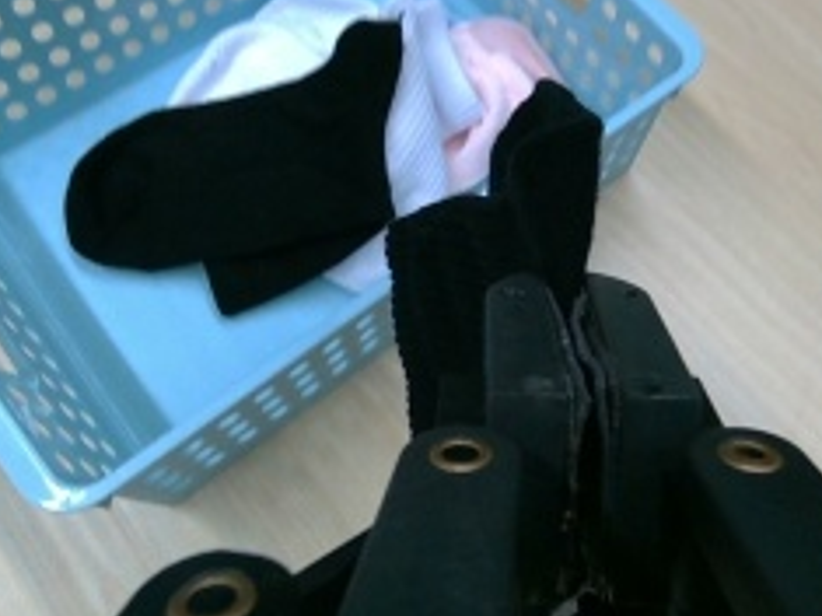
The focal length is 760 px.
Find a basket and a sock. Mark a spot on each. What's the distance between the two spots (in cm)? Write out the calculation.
Basket: pixel (117, 386), depth ~ 32.3 cm
Sock: pixel (243, 176), depth ~ 34.4 cm
Gap in the image plane ~ 10.4 cm
Depth gap = 34.4 - 32.3 = 2.1 cm
Distance = sqrt(gap in the image plane**2 + depth gap**2) = sqrt(10.4**2 + 2.1**2) = 10.6 cm
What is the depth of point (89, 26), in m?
0.341
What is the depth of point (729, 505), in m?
0.064
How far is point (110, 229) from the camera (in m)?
0.345
